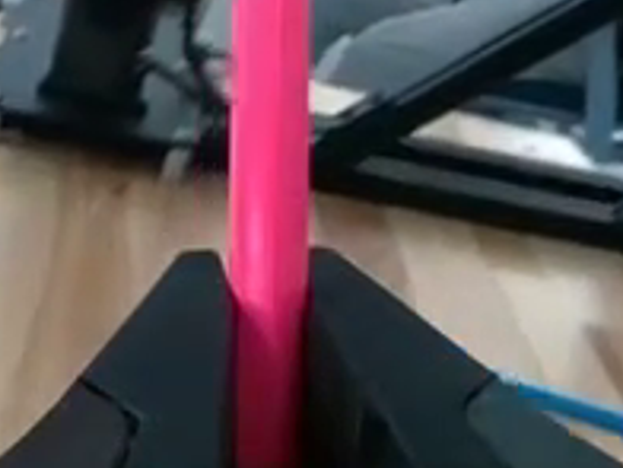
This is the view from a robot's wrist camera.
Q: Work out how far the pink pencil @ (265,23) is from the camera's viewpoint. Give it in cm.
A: ~9.5cm
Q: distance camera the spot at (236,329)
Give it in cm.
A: ~9.1cm
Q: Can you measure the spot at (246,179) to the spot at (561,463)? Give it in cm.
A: ~4.0cm
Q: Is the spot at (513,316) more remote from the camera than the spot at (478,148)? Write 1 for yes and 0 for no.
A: 0
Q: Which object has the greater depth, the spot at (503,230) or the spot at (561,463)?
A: the spot at (503,230)
